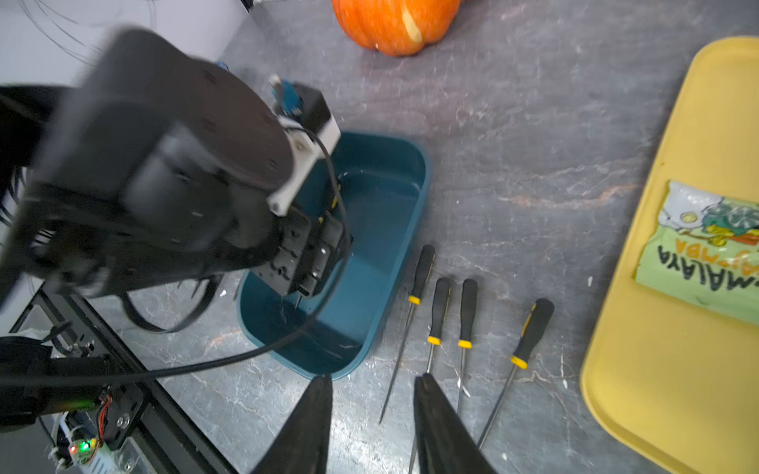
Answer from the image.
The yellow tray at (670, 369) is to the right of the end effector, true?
Yep
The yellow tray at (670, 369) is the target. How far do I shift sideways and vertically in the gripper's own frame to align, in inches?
right 9.2 and down 3.7
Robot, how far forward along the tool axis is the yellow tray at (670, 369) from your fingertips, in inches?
3.2
